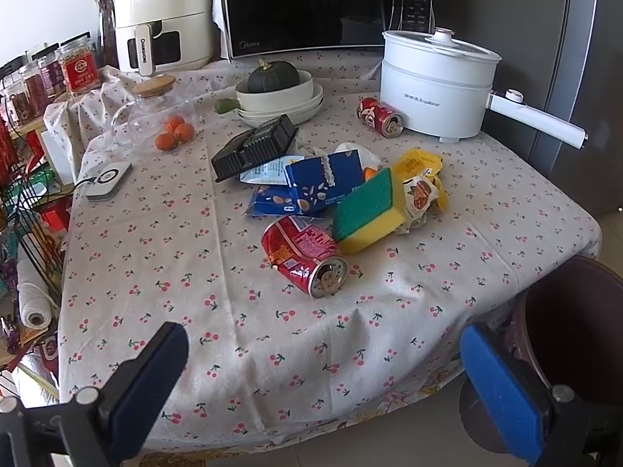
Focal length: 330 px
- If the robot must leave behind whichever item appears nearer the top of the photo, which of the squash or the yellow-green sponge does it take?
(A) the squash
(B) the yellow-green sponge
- B
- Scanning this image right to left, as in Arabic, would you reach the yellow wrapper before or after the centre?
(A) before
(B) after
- A
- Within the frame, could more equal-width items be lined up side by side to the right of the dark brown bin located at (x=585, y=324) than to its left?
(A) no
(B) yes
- A
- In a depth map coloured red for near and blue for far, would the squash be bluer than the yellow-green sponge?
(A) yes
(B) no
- A
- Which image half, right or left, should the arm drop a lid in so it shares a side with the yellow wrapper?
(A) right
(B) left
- A
